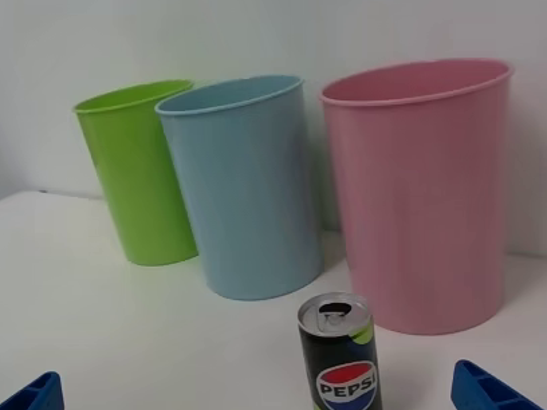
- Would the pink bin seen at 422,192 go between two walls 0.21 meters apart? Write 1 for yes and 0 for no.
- 1
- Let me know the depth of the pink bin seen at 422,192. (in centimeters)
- 43 centimeters.
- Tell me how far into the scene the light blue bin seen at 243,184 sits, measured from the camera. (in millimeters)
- 540 millimeters.
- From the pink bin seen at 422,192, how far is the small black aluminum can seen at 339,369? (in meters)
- 0.16 meters.
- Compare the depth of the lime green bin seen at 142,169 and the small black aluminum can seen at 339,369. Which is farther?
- The lime green bin.
